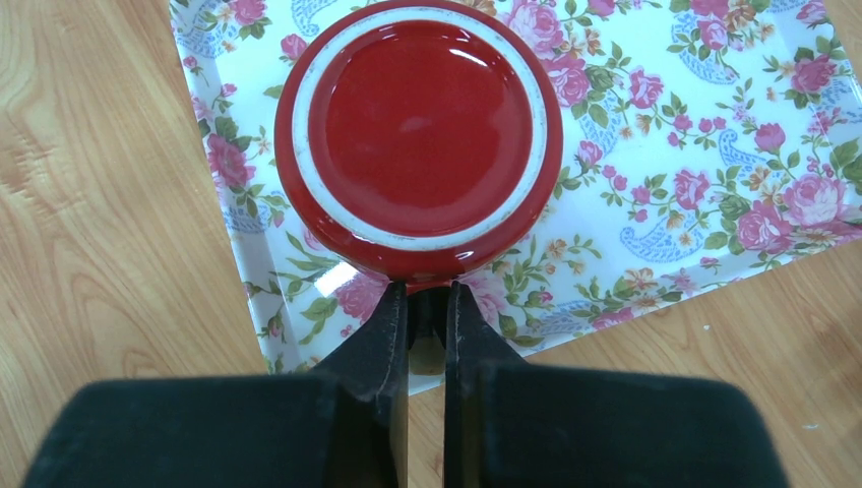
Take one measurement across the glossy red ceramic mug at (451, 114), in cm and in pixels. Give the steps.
True span ≈ 7.9 cm
Endpoints: (302, 218), (535, 57)
Span in the image = sqrt((535 - 302)^2 + (218 - 57)^2) = 283 px
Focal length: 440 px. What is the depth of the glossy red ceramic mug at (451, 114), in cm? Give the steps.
Depth = focal length * true span / span in the image = 440 * 7.9 / 283 = 12.3 cm
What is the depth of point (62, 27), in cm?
21.0
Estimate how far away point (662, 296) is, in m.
0.192
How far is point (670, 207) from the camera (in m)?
0.207
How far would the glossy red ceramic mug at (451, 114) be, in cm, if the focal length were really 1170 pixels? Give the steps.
Depth = focal length * true span / span in the image = 1170 * 7.9 / 283 = 32.7 cm
